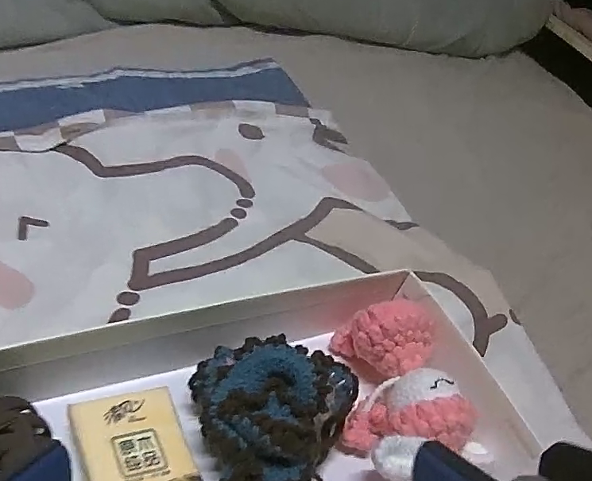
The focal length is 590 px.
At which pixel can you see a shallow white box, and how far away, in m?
(156, 323), 0.308 m

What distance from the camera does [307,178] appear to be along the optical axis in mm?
513

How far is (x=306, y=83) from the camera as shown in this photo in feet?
2.245

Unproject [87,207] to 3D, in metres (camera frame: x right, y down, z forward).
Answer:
(-0.150, -0.026, 0.412)

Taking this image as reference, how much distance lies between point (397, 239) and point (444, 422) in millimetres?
196

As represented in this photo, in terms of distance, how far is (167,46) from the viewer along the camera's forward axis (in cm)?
65.2

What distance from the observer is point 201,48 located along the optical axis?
0.675 metres

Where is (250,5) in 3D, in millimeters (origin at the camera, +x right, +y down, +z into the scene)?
(-54, -309, 735)

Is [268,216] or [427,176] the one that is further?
[427,176]

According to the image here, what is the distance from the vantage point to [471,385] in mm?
363

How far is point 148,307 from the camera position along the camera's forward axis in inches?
14.43

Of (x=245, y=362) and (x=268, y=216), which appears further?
(x=268, y=216)

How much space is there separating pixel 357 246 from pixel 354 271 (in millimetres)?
28

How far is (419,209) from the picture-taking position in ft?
1.879

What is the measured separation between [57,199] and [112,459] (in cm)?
22.1

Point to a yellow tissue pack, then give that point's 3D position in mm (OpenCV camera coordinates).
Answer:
(141,463), at (-73, 105, 260)

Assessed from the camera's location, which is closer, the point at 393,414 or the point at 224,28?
the point at 393,414

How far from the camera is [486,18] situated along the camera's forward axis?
0.961 meters

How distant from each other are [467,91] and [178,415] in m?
0.712
